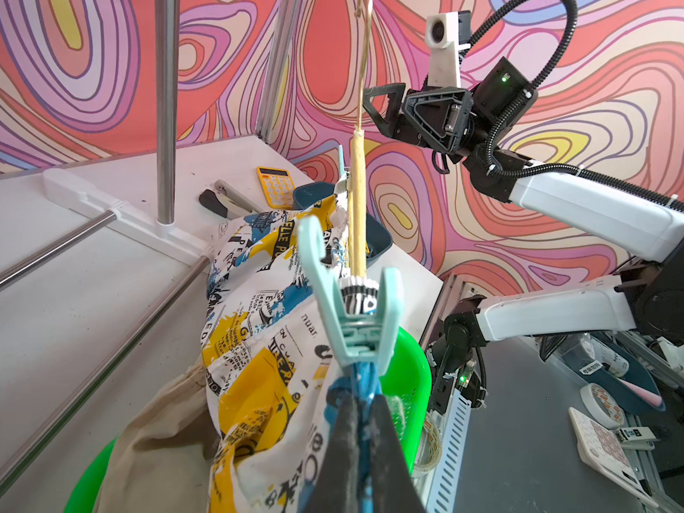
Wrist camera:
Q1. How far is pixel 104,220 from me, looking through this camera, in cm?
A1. 48.5 cm

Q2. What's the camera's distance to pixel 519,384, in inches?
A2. 24.4 in

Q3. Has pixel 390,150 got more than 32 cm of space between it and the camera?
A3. yep

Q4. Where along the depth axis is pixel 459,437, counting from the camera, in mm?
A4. 481 mm

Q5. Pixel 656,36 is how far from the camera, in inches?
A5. 17.6 in

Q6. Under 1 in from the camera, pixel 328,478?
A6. nope

